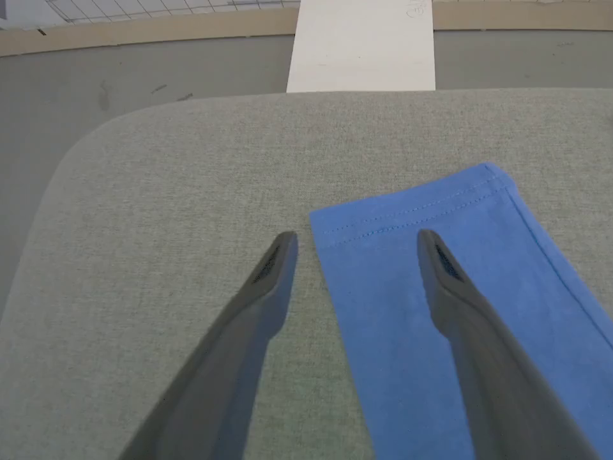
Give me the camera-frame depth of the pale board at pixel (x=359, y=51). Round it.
Approximately 18 inches.
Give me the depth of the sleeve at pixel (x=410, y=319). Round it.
Approximately 5 inches.
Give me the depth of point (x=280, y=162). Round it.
Approximately 7 inches.
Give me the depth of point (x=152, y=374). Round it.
Approximately 6 inches.
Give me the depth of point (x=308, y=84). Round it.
Approximately 18 inches.
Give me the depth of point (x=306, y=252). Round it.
Approximately 6 inches.
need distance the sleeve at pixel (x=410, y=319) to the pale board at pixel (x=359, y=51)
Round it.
Approximately 18 inches.
